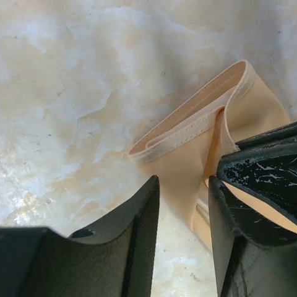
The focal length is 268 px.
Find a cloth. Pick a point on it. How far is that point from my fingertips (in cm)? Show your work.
Where the fingertips would meet: pixel (184, 183), depth: about 14.9 cm
Cloth: pixel (190, 133), depth: about 14.3 cm
Forward = object depth - fingertip depth = 14.3 - 14.9 = -0.6 cm
Right of the fingertips: about 0.3 cm
Down from the fingertips: about -2.7 cm
Distance = sqrt(forward^2 + right^2 + down^2) = sqrt((-0.6)^2 + 0.3^2 + (-2.7)^2) = 2.8 cm
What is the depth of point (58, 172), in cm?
16.3
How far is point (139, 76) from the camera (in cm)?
16.2
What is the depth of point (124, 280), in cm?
6.5
